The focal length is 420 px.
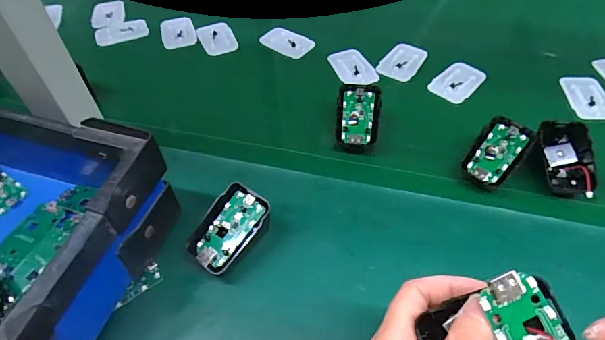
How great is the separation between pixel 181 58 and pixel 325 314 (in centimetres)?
66.4

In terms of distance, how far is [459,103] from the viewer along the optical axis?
47.2 centimetres

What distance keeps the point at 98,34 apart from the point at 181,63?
10.11 inches

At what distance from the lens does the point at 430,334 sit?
20.7cm

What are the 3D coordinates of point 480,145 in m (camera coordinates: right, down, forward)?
(0.170, -0.024, 0.399)

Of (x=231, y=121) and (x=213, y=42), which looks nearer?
(x=213, y=42)

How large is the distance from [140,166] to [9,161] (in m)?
0.194

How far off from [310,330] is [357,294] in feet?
0.150

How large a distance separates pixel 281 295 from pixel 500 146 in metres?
0.245

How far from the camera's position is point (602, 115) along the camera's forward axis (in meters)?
0.454

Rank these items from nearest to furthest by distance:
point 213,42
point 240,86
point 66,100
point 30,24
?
point 30,24 → point 66,100 → point 213,42 → point 240,86

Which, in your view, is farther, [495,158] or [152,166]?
[495,158]

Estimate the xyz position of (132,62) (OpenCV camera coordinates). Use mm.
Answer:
(-299, -189, 735)

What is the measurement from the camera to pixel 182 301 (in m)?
0.324

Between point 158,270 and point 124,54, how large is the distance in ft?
1.655

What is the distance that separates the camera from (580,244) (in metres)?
0.346

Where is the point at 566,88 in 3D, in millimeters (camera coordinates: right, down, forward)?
(303, -94, 480)

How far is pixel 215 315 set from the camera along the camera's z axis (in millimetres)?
317

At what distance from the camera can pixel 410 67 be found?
20.18 inches

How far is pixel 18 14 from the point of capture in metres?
0.303

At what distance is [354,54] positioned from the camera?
0.531m

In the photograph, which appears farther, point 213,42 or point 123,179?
point 213,42

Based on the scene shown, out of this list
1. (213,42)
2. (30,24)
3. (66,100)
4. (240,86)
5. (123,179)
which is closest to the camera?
(123,179)
